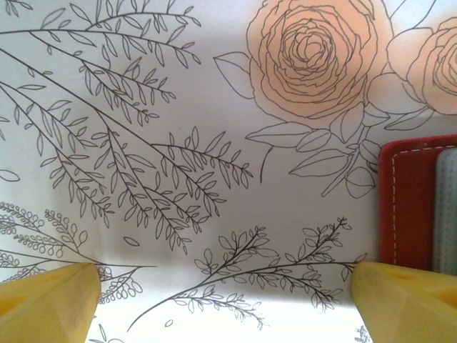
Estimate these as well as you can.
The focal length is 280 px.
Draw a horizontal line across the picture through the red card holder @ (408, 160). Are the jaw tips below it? yes
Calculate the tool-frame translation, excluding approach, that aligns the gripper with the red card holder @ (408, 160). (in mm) right: 50, up: 40
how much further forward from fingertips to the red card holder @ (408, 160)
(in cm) 0.5
